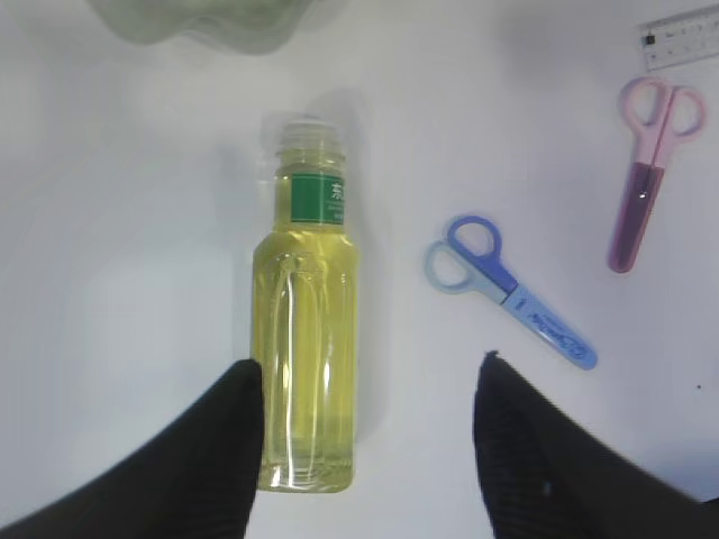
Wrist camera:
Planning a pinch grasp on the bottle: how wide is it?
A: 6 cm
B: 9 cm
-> A
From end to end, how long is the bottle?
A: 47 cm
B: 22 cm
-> B
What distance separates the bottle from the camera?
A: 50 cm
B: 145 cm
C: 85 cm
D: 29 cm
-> D
